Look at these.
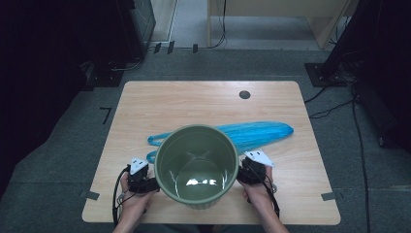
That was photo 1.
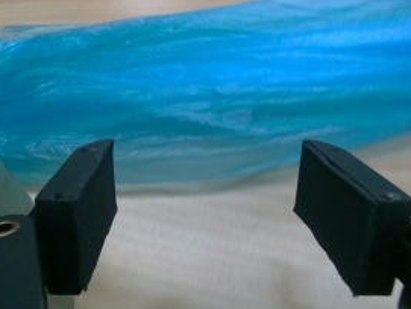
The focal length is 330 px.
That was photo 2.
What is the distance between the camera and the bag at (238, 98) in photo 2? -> 0.192 meters
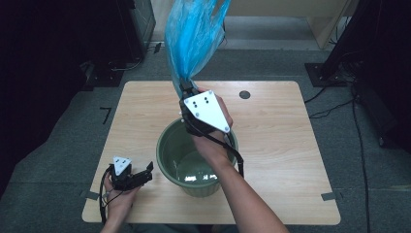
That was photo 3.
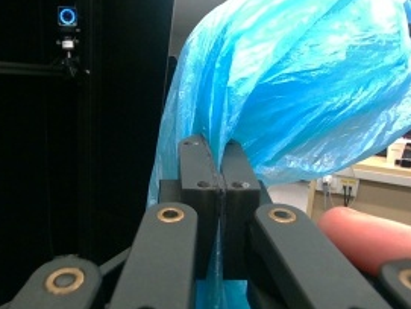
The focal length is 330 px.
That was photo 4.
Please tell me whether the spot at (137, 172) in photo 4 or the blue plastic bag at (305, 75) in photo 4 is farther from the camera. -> The spot at (137, 172) in photo 4
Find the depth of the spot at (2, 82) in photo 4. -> 1.045 meters
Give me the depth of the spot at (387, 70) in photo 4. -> 0.149 meters
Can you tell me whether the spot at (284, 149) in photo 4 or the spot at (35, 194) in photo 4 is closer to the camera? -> The spot at (284, 149) in photo 4
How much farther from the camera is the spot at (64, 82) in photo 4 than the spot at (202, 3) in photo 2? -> 1.040 meters
